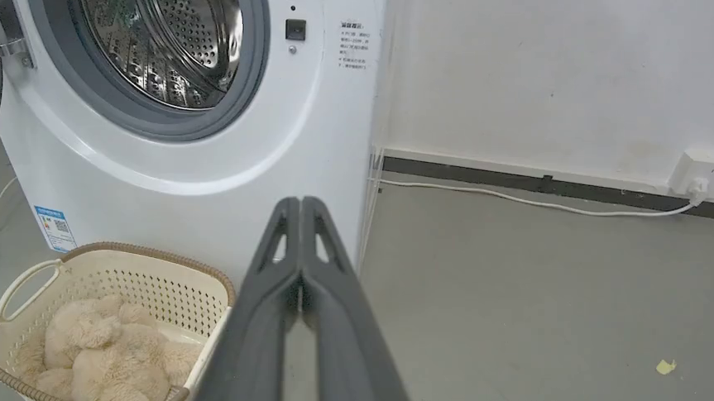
**Can you tell how far pixel x=267, y=111 is from the camera?
[A] 11.9 cm [B] 24.2 cm [C] 49.4 cm [D] 100.9 cm**
C

**Which lies at a shorter distance from the camera: pixel x=370, y=49 or pixel x=222, y=146?
[A] pixel x=222, y=146 [B] pixel x=370, y=49**
B

**Give the depth of pixel x=227, y=271 relative to the camera.
[A] 114.9 cm [B] 64.9 cm [C] 203.6 cm [D] 360.6 cm**
B

**Find the distance between pixel x=630, y=207 and the camera.
[A] 174.3 cm [B] 105.4 cm**
B

**which one closer to camera, pixel x=311, y=49 or pixel x=698, y=206?
[A] pixel x=311, y=49 [B] pixel x=698, y=206**
A

**How far is pixel x=311, y=49 located from pixel x=222, y=146?
[A] 6.4 cm [B] 11.0 cm [C] 32.3 cm [D] 18.8 cm**
D

**Estimate the distance that separates pixel x=267, y=111 and pixel x=698, y=206.
[A] 342.2 cm [B] 58.0 cm [C] 104.8 cm [D] 189.4 cm**
C

